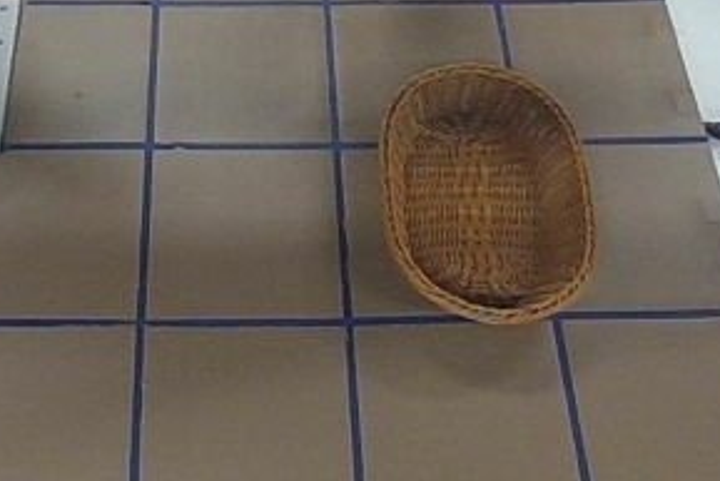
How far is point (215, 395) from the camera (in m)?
1.02
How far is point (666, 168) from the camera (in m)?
1.16
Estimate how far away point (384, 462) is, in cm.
98.4
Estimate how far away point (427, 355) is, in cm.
104.4
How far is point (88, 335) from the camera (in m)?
1.06
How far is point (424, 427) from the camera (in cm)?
100.2
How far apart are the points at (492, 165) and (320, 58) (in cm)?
27.4
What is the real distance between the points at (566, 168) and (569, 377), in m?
0.25
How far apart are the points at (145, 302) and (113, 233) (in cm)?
10.0
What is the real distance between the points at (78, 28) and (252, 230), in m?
0.40
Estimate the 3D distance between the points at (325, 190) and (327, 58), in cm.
20.7
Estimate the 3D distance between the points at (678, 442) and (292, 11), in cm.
72.5
